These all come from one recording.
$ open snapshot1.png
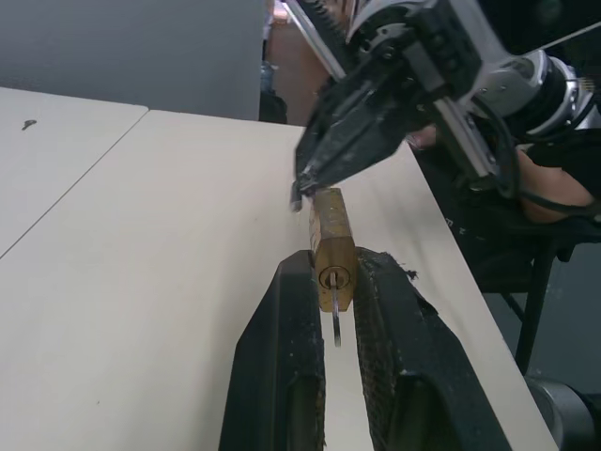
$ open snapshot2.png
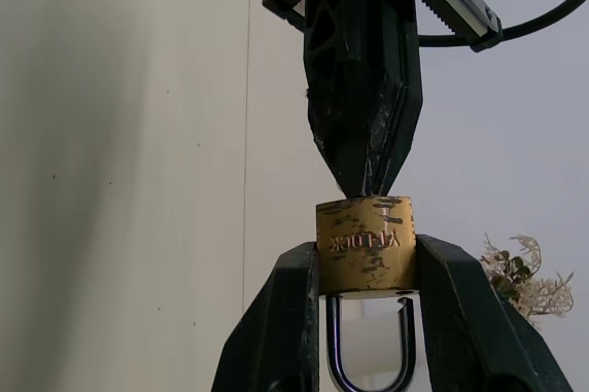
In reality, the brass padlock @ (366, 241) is 23 millimetres wide.
